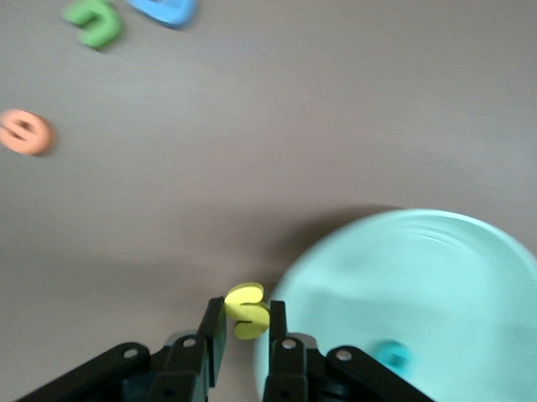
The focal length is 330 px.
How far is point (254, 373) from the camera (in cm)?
23.4
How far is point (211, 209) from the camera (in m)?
0.22
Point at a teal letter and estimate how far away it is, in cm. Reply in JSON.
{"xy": [392, 356], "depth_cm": 22.9}
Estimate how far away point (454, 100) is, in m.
0.21
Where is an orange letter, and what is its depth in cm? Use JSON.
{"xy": [26, 132], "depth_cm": 19.6}
